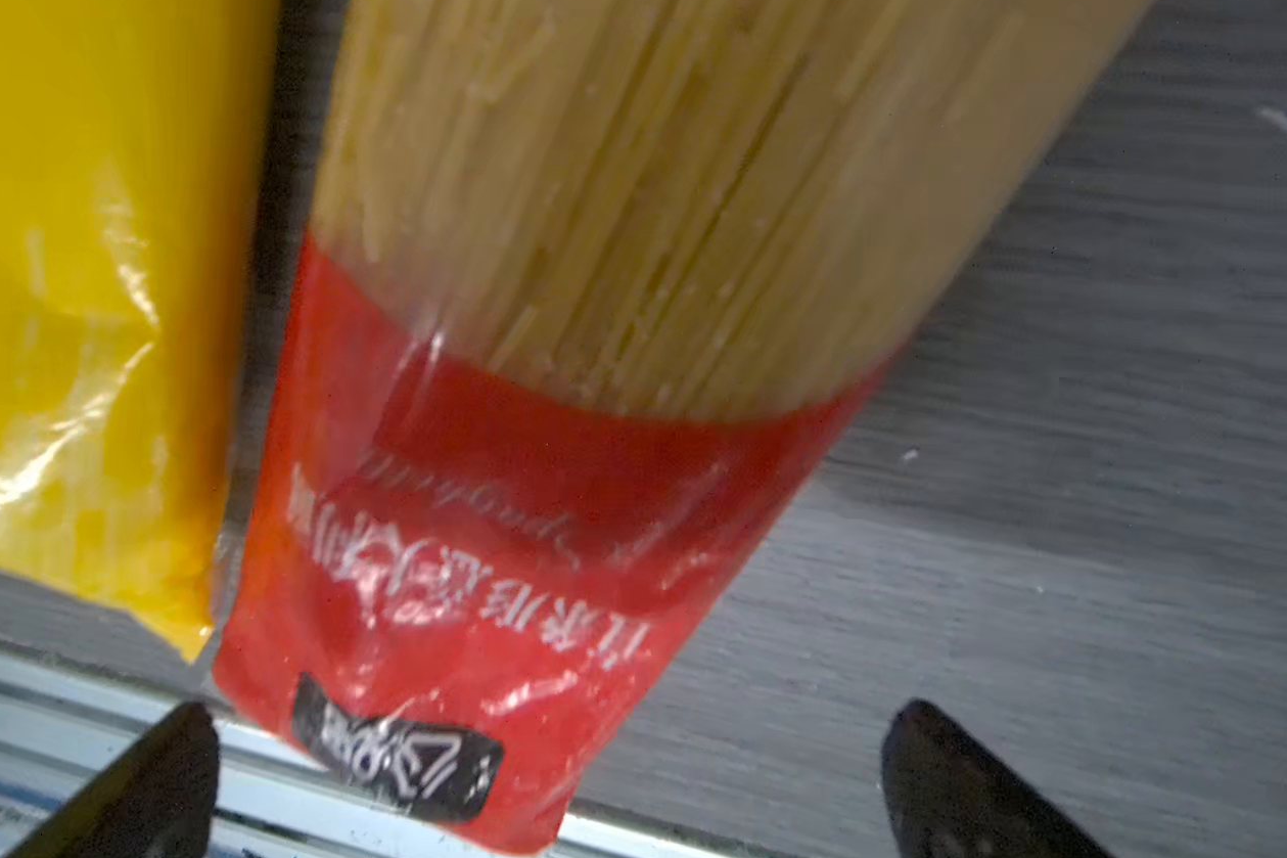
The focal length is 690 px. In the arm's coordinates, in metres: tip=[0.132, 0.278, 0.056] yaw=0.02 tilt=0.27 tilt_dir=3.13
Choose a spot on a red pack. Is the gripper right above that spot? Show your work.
Red pack: at (521, 574)
Where the gripper would land: (576, 654)
Offset right in the image ~ -0.008 m
Offset up in the image ~ 0.015 m
Image right, in the arm's axes = (cos(yaw), sin(yaw)) = (cos(0.02), sin(0.02)) = (1.000, 0.020)
Image up, in the arm's axes = (-sin(yaw), cos(yaw)) = (-0.020, 1.000)
Move = offset right * image right + offset up * image up = -0.008 * (1.000, 0.020) + 0.015 * (-0.020, 1.000) = (-0.008, 0.015) m
Target = tip + move = (0.132, 0.278) + (-0.008, 0.015) = (0.124, 0.293) m
Length of the move = sqrt((-0.008)**2 + 0.015**2) = 0.017 m
Lined up (within 0.02 m)? 0.017 < 0.02, so yes
